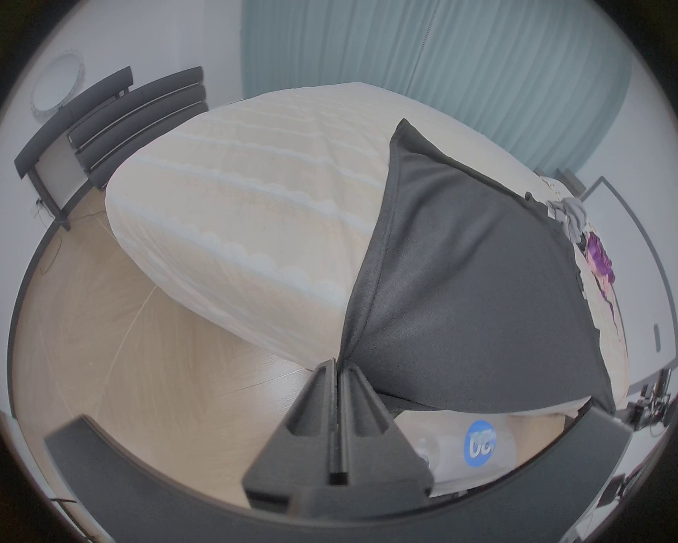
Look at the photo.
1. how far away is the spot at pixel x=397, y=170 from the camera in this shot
approx. 21.4 cm
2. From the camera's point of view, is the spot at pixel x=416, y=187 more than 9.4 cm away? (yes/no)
yes
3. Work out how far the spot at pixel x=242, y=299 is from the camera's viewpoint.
approx. 16.1 cm
